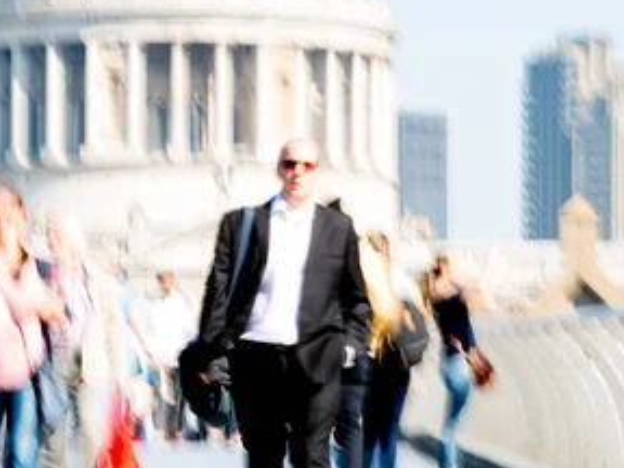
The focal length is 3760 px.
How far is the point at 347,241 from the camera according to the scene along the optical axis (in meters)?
14.5

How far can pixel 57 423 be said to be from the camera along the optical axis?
1732 centimetres

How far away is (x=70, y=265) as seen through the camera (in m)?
19.0

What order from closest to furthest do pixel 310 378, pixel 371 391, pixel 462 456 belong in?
pixel 310 378 < pixel 371 391 < pixel 462 456

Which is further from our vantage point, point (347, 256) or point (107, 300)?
point (107, 300)

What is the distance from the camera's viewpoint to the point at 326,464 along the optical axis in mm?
14609

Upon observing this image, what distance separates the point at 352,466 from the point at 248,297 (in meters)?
4.80

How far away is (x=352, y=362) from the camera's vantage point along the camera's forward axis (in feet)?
48.0

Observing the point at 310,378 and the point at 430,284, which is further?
the point at 430,284

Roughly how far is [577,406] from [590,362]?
1328 millimetres

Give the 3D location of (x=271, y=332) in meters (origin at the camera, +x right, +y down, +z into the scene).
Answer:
(-0.15, 0.38, 14.35)

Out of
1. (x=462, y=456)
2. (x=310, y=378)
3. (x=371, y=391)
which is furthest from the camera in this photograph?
(x=462, y=456)

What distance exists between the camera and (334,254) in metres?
14.5

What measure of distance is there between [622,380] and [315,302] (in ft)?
17.6

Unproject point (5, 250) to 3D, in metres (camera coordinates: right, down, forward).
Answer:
(-1.30, 0.07, 15.97)

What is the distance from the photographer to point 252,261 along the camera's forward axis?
14.4 metres

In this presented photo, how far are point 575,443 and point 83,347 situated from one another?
400cm

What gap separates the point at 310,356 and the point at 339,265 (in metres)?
0.37

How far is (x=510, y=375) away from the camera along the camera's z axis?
27.6m

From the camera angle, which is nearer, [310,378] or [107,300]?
[310,378]

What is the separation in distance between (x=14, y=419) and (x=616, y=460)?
18.1 feet

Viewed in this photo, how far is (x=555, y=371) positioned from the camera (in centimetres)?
2287

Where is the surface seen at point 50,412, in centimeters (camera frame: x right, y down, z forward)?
(-116, 79, 1664)
